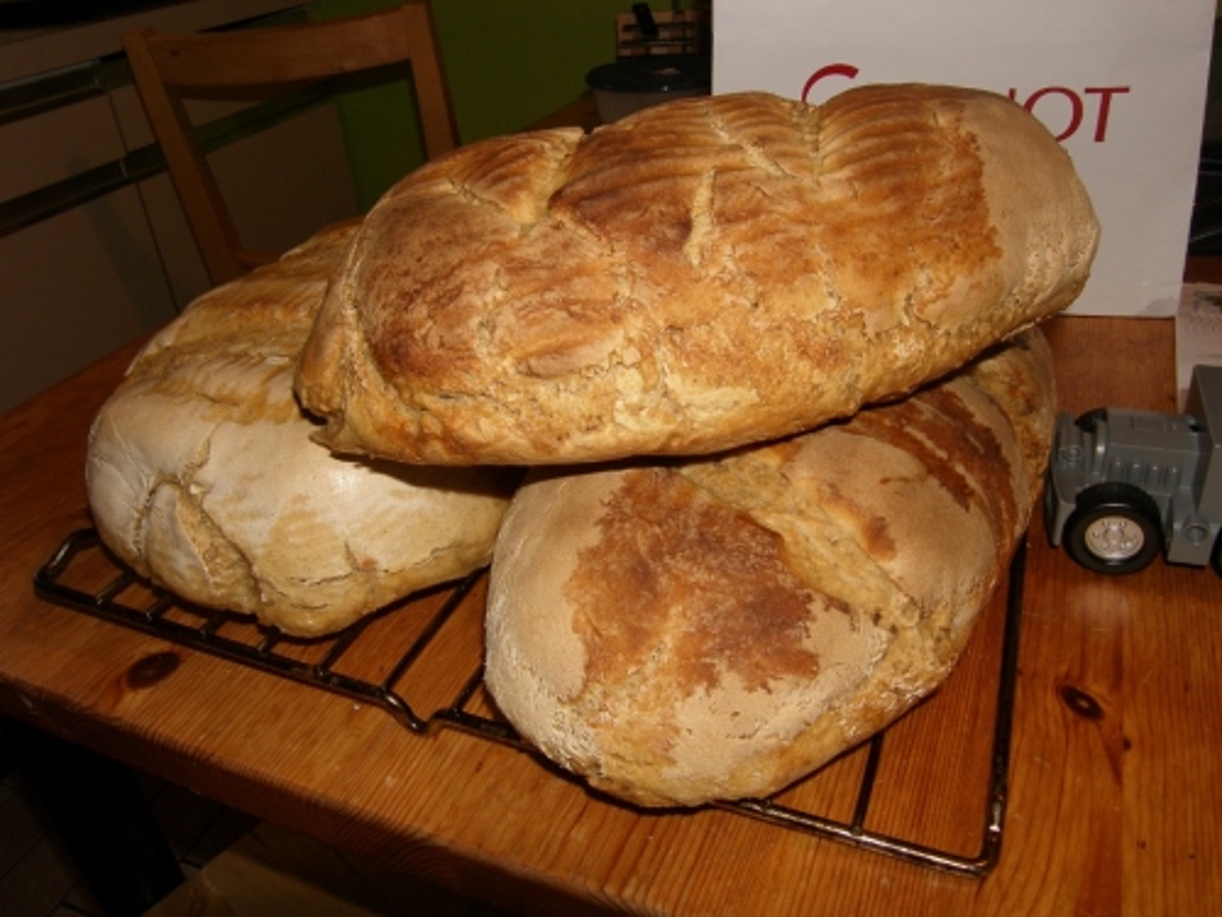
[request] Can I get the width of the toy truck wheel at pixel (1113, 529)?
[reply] 0.037 m
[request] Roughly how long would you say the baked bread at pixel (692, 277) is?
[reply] 0.271 m
